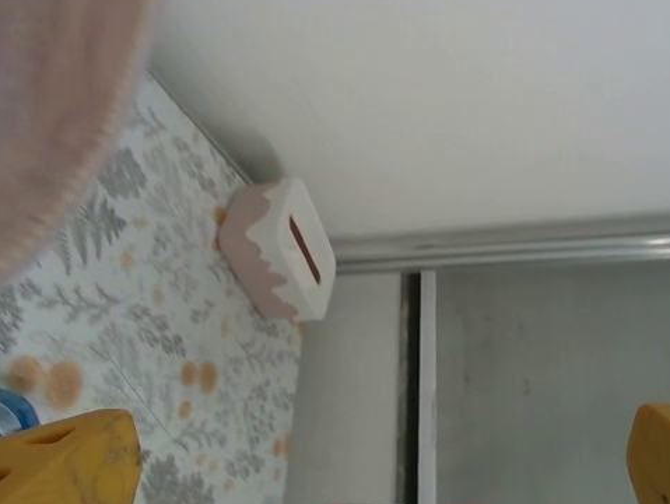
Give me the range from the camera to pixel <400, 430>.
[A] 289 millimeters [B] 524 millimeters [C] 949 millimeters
C
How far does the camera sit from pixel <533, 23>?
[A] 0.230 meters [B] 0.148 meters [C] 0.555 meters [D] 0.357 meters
C
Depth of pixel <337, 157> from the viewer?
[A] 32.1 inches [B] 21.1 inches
A
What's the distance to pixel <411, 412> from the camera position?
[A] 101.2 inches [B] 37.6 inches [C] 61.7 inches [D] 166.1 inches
B
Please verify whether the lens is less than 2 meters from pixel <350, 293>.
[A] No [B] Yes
B
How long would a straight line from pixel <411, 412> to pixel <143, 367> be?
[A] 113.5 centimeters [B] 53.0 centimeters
B
